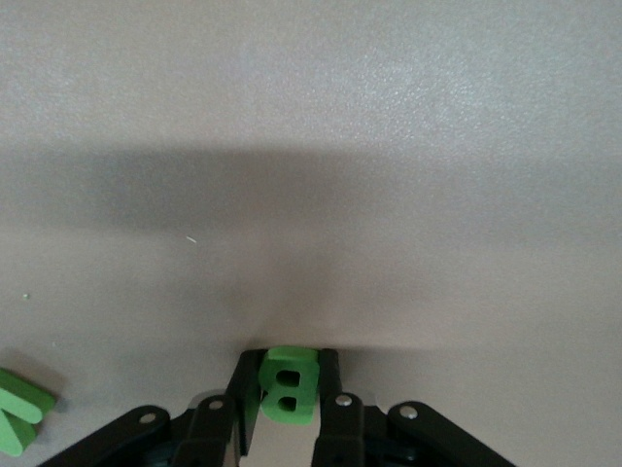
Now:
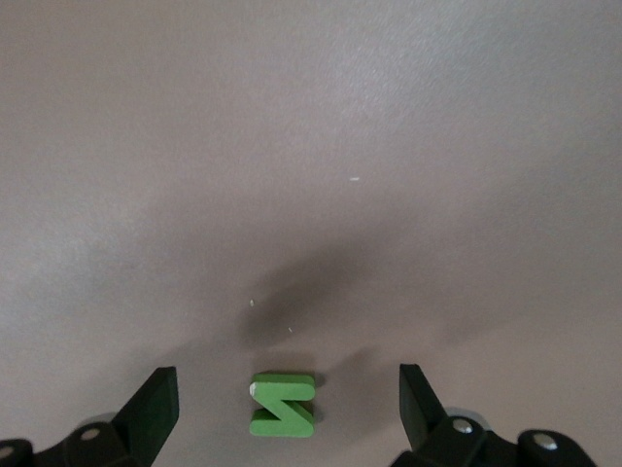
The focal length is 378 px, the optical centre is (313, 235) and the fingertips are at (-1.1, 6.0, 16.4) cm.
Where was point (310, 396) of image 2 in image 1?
[34, 419]
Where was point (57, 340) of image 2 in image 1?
out of view
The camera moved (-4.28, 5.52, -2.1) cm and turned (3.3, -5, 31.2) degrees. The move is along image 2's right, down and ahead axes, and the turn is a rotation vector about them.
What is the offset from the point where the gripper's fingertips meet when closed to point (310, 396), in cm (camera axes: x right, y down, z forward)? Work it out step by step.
Same point in image 1: (34, 419)
Lens distortion: small
Without the rotation = (34, 419) rotated by (-3.3, 5, -31.2) degrees = (208, 547)
Disparity in y = 547 − 396 = 151 px
Pixels from centre = 547 − 235 = 312 px
Depth = (focal length × move down − pixels from centre × move ahead) / disparity = (378 × 5.52 − 312 × (-2.1)) / 151 = (2086.56 − (-655.2)) / 151 = 2741.76 / 151 = 18.2 cm
Right of the camera = (x − centre x) × depth / focal length = (310 − 313) × 18.2 / 378 = -0.1 cm
Down from the camera = (y − centre y) × depth / focal length = (396 − 235) × 18.2 / 378 = 7.8 cm
Offset = (right, down, depth) − fingertips = (-0.1, 7.8, 18.2) − (-1.1, 6.0, 16.4) = (1.0, 1.8, 1.8) cm
Would the fingertips close on that exact spot? no
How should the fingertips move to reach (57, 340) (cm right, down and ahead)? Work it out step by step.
Same point in image 1: out of view, so can't triangulate
Depth ≈ 18.2 cm
Right of the camera ≈ -12.5 cm
Down from the camera ≈ 5.1 cm
Offset = (right, down, depth) − fingertips = (-12.5, 5.1, 18.2) − (-1.1, 6.0, 16.4) = (-11.4, -0.9, 1.8) cm
Would the fingertips close on that exact spot? no
